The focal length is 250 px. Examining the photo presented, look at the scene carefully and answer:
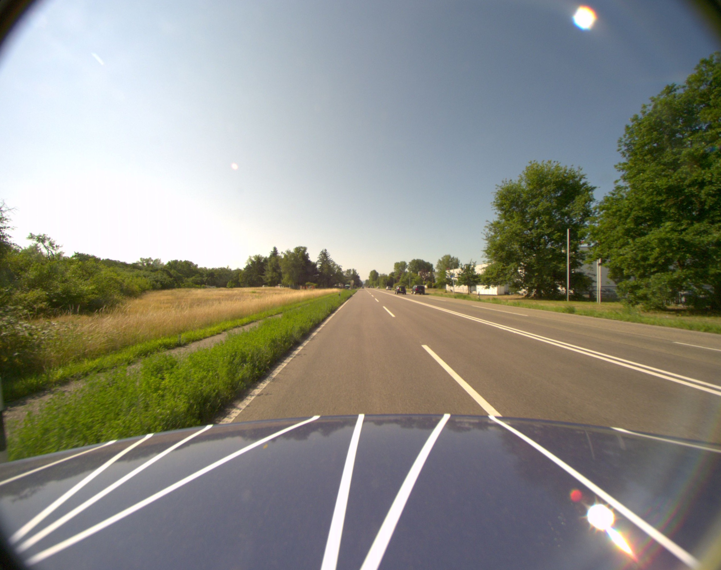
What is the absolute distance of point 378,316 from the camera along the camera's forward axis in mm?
13192

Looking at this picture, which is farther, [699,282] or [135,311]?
[135,311]

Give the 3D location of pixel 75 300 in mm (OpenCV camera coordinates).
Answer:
(-19667, 876, 17397)

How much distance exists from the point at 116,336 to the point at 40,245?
26662 mm

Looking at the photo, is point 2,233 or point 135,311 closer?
point 2,233

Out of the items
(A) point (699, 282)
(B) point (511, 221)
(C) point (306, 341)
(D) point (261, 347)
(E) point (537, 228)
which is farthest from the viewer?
(B) point (511, 221)

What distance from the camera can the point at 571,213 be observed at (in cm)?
2585

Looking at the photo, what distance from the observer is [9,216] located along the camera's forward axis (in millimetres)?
13546

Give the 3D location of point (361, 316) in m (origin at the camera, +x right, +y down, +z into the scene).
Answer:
(-0.05, 1.53, 13.54)

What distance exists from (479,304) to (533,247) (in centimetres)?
1346

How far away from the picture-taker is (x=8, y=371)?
4.41m

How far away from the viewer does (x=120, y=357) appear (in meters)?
6.29

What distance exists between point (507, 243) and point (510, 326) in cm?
2360

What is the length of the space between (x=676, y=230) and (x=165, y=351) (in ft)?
80.5

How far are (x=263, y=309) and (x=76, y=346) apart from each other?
10.5 m

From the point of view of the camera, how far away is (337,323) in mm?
11242

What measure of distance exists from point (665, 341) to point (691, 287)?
976 cm

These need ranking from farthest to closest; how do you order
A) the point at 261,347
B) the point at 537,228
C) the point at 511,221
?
the point at 511,221
the point at 537,228
the point at 261,347

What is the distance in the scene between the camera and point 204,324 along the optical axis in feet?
32.9

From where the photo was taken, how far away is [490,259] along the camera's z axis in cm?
3245

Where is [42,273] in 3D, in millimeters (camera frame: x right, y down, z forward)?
(-22462, -1034, 17796)

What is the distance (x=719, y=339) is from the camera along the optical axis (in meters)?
7.79
